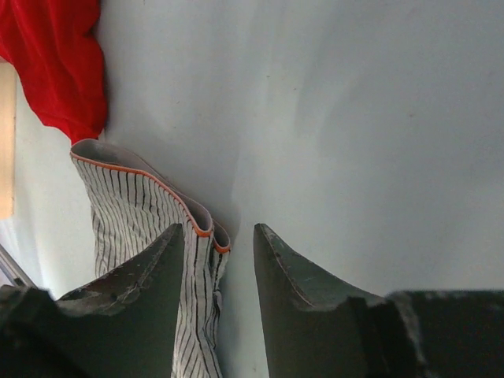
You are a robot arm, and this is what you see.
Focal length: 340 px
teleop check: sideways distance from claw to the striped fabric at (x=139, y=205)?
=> left: 5.8 cm
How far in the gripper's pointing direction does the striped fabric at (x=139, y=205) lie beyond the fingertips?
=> roughly 6.7 cm
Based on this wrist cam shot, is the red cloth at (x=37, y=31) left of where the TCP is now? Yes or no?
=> yes
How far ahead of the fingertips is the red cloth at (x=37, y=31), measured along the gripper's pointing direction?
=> roughly 16.0 cm
